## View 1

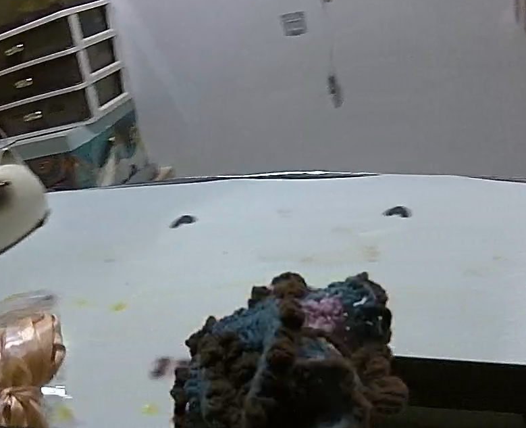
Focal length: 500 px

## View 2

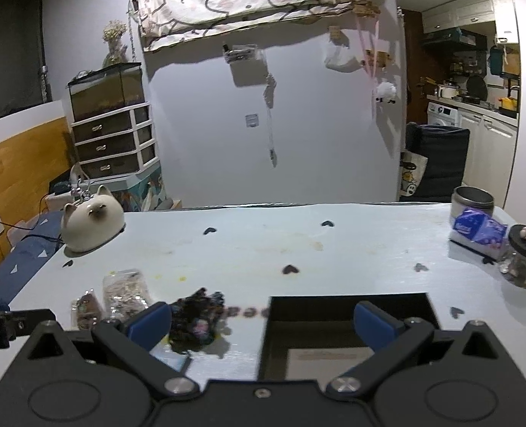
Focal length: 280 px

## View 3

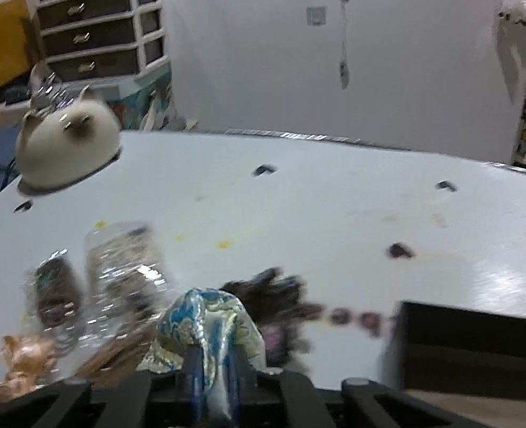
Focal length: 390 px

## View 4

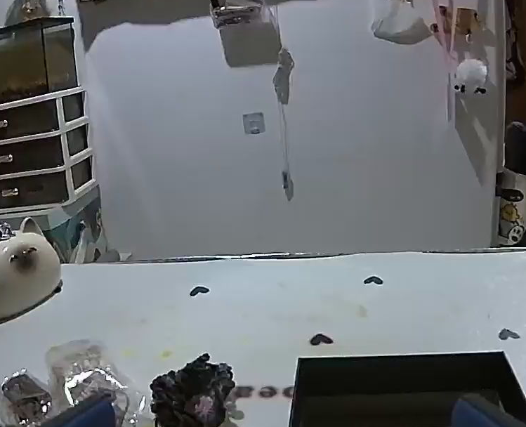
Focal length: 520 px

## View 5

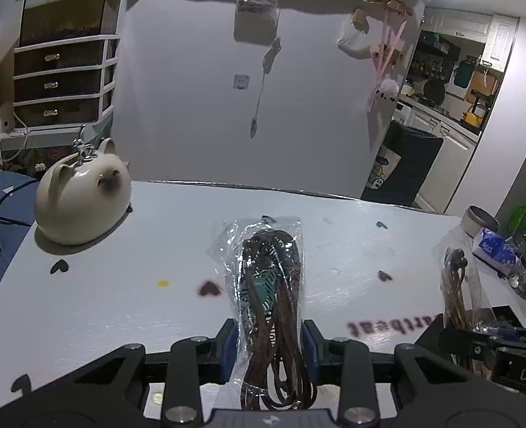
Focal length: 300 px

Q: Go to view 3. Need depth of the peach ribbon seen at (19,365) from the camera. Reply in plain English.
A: The camera depth at the peach ribbon seen at (19,365) is 254 millimetres.
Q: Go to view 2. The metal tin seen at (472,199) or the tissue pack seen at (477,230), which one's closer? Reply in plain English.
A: Depth-wise, of the tissue pack seen at (477,230) and the metal tin seen at (472,199), the nearer is the tissue pack.
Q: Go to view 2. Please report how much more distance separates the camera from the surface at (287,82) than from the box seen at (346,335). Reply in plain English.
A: Depth-wise, the surface at (287,82) exceeds the box seen at (346,335) by 774 millimetres.
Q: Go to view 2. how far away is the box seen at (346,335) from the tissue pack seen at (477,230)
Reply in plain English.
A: From the tissue pack seen at (477,230) to the box seen at (346,335) it is 354 millimetres.
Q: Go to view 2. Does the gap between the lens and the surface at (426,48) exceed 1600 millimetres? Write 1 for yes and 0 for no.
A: 1
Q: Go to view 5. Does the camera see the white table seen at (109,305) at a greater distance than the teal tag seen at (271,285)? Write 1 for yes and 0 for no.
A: 1
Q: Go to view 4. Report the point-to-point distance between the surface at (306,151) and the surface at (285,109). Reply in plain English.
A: The distance of the surface at (306,151) from the surface at (285,109) is about 127 millimetres.
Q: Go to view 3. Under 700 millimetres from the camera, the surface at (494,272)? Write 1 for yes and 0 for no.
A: 1
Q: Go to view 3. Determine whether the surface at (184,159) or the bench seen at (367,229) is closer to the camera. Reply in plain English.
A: Between the surface at (184,159) and the bench seen at (367,229), the lens is nearest to the bench seen at (367,229).
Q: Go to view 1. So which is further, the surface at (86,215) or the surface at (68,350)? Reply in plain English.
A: Measured from the camera, the farther of the surface at (86,215) and the surface at (68,350) is the surface at (86,215).
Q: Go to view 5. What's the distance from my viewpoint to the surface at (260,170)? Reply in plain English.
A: Measured from the camera, the surface at (260,170) is 1273 millimetres away.
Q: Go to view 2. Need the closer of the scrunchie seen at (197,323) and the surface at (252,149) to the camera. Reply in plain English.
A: The nearer to the camera, of the scrunchie seen at (197,323) and the surface at (252,149), is the scrunchie seen at (197,323).
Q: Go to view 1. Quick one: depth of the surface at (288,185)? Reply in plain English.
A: The surface at (288,185) has a depth from the camera of 661 millimetres.
